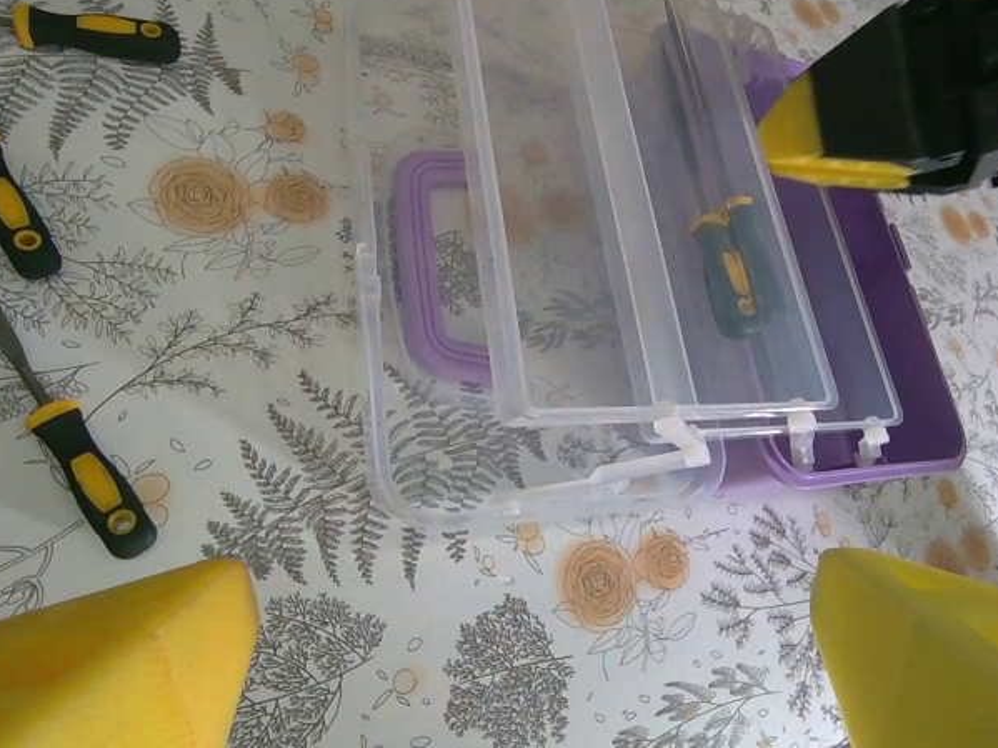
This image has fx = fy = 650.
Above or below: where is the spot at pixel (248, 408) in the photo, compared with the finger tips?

Above.

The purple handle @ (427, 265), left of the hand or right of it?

Left.

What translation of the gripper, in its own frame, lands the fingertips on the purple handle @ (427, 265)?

Left by 5.0 centimetres / down by 3.2 centimetres / forward by 23.9 centimetres.

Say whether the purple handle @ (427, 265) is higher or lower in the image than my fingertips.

Higher.

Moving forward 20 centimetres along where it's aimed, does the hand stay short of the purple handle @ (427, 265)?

Yes.

